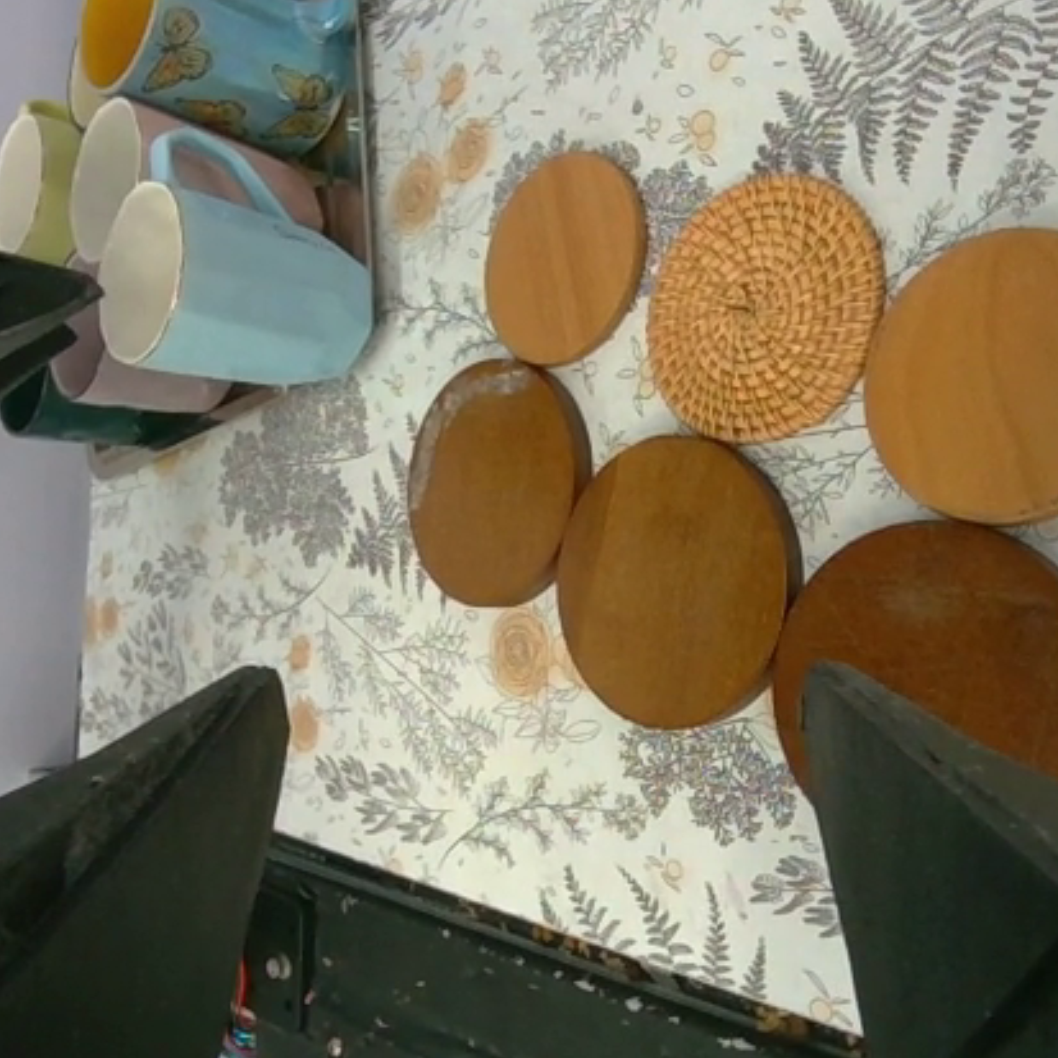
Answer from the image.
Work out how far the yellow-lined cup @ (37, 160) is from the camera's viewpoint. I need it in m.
0.615

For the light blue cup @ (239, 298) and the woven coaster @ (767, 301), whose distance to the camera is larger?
light blue cup

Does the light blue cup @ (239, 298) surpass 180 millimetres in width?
No

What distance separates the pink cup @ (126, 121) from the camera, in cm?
53.0

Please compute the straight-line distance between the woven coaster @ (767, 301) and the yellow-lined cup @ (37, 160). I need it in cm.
44.4

